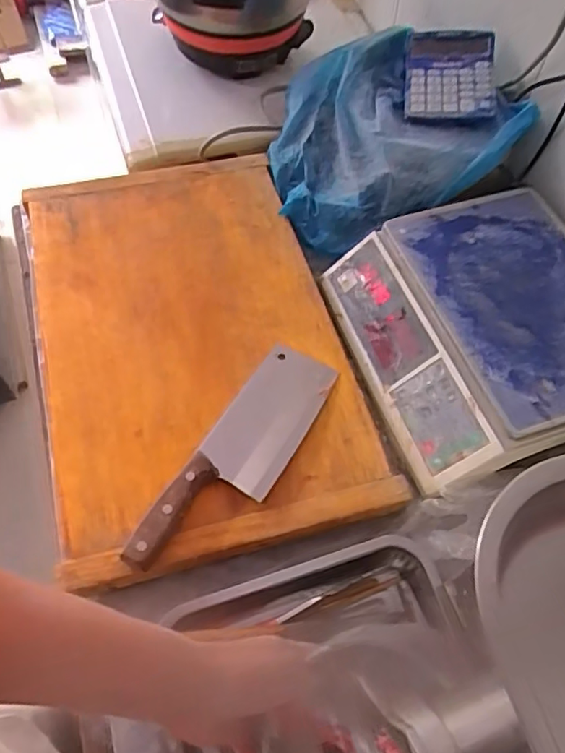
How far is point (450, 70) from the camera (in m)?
0.77
